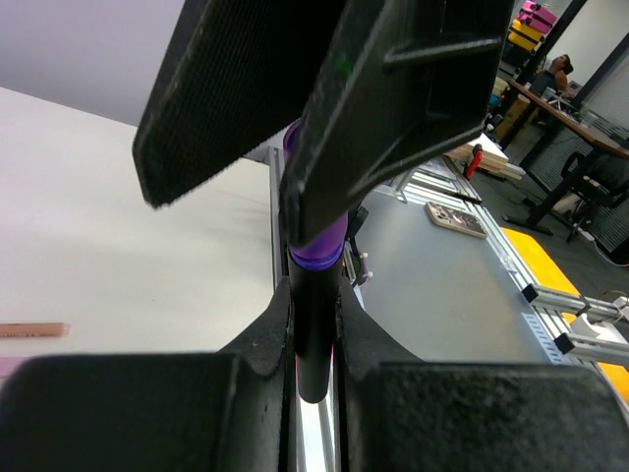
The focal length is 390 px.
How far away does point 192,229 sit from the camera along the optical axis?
52.1cm

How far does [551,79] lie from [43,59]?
4.249m

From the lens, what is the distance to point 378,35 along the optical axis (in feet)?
0.208

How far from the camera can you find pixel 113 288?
0.407 meters

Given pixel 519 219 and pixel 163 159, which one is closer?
pixel 163 159

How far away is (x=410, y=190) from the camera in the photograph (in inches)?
35.29

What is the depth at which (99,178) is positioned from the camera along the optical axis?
521 millimetres

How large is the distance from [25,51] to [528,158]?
15.159ft

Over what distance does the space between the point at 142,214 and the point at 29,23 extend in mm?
373

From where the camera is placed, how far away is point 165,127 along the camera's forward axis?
6.9 centimetres

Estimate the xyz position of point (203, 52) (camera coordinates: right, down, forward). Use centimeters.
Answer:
(-2.2, -3.4, 7.1)

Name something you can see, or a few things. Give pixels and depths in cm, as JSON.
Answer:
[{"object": "black marker", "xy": [313, 344], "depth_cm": 12.6}, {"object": "orange pen", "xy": [29, 329], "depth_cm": 33.6}]

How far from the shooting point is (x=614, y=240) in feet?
12.474

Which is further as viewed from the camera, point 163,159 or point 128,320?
point 128,320

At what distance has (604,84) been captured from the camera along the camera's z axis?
396.0 centimetres

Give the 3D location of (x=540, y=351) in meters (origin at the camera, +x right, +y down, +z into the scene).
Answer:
(0.365, 0.189, 0.633)

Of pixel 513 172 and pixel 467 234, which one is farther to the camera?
pixel 513 172

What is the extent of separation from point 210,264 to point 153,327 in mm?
117
